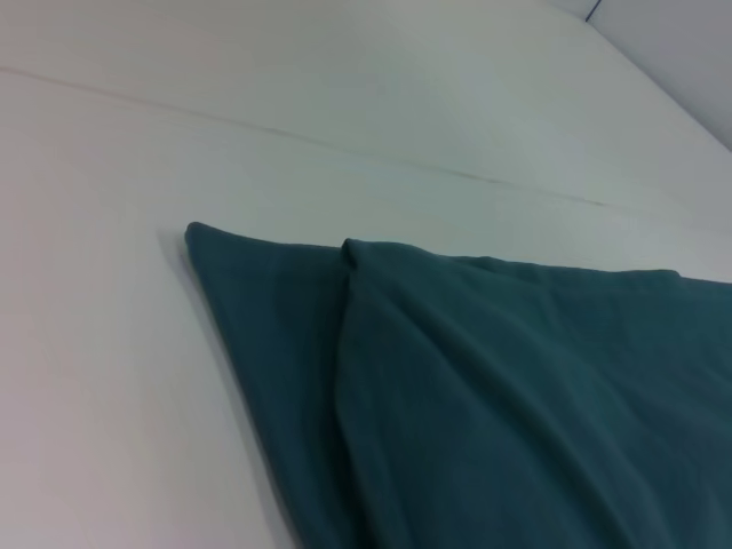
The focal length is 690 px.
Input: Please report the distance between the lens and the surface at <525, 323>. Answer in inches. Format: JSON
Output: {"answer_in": 14.6}
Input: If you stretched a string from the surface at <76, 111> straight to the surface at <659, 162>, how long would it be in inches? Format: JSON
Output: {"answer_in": 24.1}
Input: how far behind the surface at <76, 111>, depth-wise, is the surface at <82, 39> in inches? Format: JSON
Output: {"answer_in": 2.0}
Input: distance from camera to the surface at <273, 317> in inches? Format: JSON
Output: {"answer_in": 11.0}
